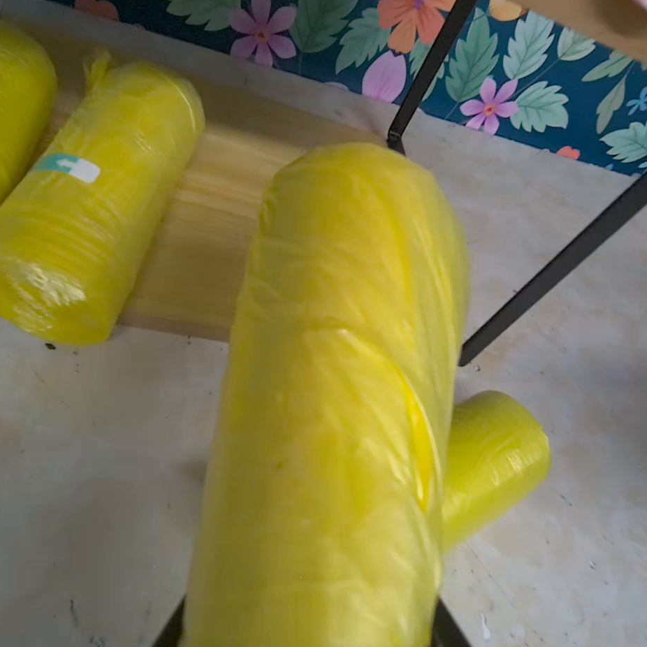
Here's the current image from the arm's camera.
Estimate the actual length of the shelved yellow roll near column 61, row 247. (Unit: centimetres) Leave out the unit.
13.7
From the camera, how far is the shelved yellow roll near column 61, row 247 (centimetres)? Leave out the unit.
16.8
